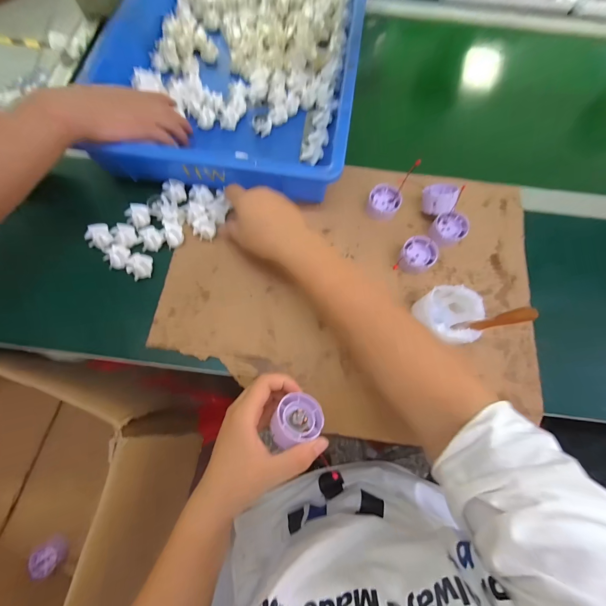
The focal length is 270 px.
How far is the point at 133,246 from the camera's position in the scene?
389 millimetres

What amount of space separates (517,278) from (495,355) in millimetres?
122

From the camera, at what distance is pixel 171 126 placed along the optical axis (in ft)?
1.254

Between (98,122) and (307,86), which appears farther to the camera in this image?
(307,86)

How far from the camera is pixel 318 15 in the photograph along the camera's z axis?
46.5 centimetres

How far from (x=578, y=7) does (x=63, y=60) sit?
104.4 centimetres

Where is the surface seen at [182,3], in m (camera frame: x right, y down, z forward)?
(-0.224, -0.555, 0.506)

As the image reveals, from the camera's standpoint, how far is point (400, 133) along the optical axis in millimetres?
1049

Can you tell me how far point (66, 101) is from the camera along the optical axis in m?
0.289

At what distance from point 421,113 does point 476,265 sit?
2.919 feet

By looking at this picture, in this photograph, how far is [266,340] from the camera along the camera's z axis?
0.360 metres

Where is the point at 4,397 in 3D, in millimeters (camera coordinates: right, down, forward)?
(-599, 190, 547)

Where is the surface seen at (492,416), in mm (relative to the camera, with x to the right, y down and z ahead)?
(145, 87, 209)

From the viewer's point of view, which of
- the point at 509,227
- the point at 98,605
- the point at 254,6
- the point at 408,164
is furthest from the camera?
the point at 408,164

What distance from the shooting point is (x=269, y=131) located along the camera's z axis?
1.461ft

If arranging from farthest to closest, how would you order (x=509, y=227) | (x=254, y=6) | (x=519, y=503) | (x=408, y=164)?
(x=408, y=164), (x=254, y=6), (x=509, y=227), (x=519, y=503)

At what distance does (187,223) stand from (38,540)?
25.00 inches

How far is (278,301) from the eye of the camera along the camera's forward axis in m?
0.374

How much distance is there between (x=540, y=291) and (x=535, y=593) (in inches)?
19.18

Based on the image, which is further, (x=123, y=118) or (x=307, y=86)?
(x=307, y=86)

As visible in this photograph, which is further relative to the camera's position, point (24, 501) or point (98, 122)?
point (24, 501)

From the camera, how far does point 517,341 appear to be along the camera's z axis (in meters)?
0.363

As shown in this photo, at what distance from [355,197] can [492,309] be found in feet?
0.831
